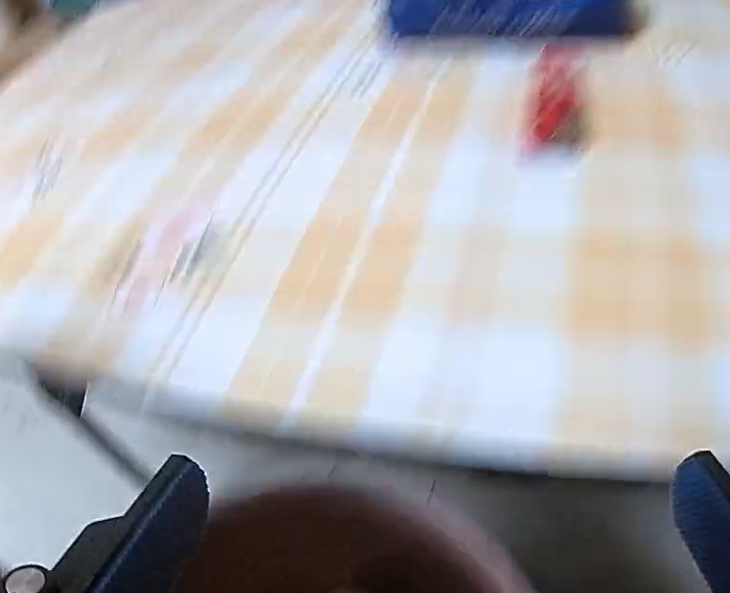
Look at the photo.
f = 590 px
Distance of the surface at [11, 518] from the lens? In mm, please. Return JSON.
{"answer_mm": 766}

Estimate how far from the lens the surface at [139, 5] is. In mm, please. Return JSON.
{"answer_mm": 629}

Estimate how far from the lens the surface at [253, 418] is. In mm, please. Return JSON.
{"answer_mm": 185}

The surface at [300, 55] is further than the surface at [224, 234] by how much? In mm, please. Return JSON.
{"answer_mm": 118}

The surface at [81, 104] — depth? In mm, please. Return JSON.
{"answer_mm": 426}

